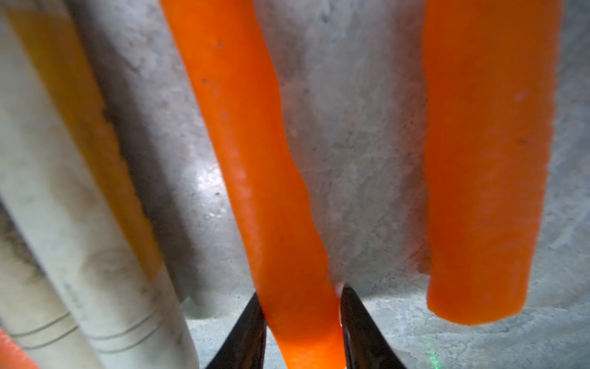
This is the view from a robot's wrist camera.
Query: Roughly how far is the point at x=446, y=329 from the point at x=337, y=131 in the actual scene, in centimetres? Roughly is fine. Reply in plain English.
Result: Measured in 3D, the distance from the point at x=446, y=329 to the point at x=337, y=131 is 11 cm.
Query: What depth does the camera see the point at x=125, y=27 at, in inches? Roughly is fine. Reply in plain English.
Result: In this image, the depth of the point at x=125, y=27 is roughly 2 in.
